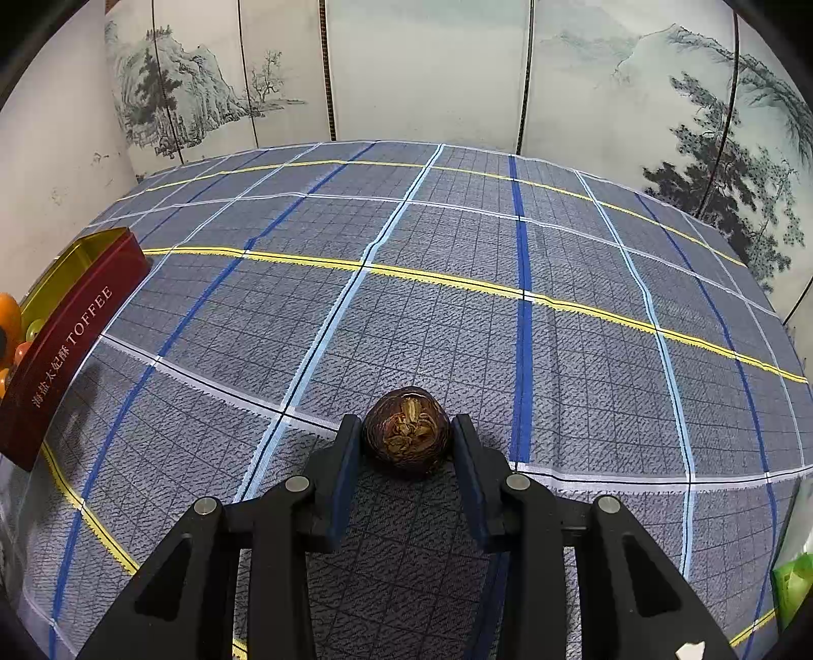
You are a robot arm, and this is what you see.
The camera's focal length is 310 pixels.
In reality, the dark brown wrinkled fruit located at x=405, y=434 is thirty-three millimetres wide.
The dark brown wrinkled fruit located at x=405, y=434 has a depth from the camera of one hundred seven millimetres.
